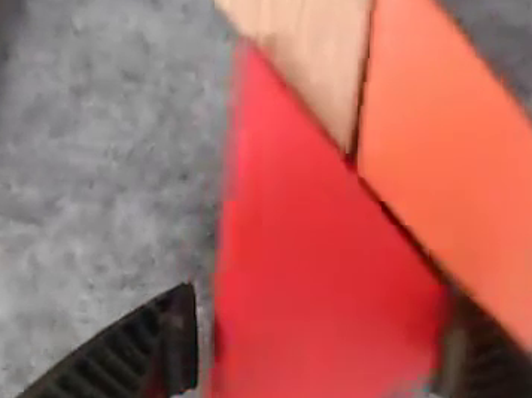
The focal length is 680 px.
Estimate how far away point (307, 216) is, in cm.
11.3
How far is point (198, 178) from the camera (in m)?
0.12
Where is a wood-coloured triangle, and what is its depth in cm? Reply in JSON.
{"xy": [321, 9], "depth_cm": 10.2}
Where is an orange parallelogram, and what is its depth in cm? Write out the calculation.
Location: (462, 157)
Edge pixels: (387, 205), (516, 102)
Apparent size = sqrt((516 - 387)^2 + (205 - 102)^2) = 165 px
Real size ≈ 2.6 cm
Depth = focal length * real size / apparent size = 680 * 2.6 / 165 = 10.7 cm
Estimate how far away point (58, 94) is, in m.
0.11
